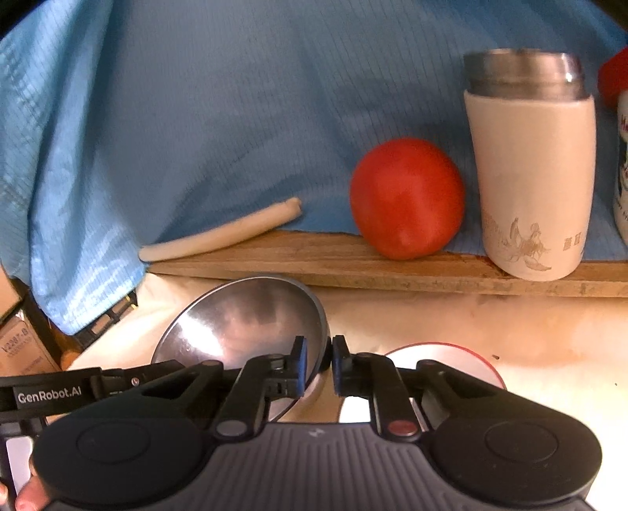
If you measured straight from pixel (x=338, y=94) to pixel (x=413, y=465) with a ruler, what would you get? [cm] 20.0
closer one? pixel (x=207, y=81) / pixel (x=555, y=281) pixel (x=555, y=281)
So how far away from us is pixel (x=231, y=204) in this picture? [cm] 29.4
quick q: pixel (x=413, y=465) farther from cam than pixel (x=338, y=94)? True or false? false
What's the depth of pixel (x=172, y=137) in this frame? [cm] 25.3
